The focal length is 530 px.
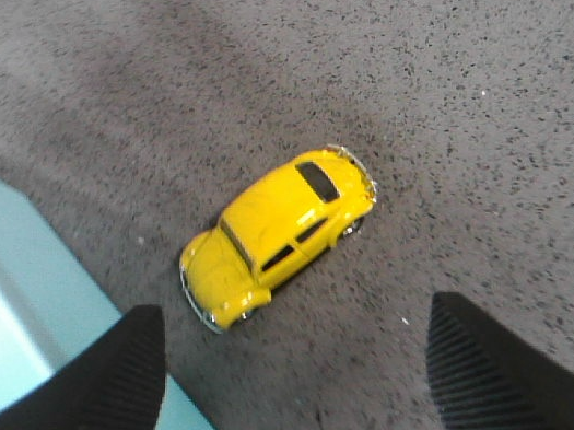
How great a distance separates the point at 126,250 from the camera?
316 millimetres

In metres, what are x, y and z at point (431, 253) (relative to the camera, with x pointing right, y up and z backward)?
(0.071, -0.019, -0.261)

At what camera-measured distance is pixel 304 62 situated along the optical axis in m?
0.313

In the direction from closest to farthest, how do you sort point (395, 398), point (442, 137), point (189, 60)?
point (395, 398), point (442, 137), point (189, 60)

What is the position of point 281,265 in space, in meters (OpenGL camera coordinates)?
(-0.003, -0.024, -0.262)

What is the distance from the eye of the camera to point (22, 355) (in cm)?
19.7

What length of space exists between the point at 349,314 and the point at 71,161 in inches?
7.94

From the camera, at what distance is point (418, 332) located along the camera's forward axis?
254 mm

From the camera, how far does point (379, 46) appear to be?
301mm

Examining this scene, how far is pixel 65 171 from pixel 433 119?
22.7 centimetres

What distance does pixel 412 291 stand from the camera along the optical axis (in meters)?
0.260

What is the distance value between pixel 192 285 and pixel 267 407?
0.070 metres

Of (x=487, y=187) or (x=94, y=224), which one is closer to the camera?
(x=487, y=187)

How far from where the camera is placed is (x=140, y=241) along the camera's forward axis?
0.314 metres

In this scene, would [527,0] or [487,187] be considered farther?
[527,0]

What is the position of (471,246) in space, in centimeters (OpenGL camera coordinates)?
(8.9, -1.5, -25.6)

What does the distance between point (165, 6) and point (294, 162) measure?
166 millimetres

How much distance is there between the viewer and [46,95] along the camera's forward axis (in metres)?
0.366

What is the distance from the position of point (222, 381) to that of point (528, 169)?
0.186 m

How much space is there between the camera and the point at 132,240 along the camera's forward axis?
1.037ft

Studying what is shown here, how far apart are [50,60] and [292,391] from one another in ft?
0.901

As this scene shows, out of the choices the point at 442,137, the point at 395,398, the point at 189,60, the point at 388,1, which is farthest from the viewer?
the point at 189,60

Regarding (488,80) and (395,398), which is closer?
(395,398)
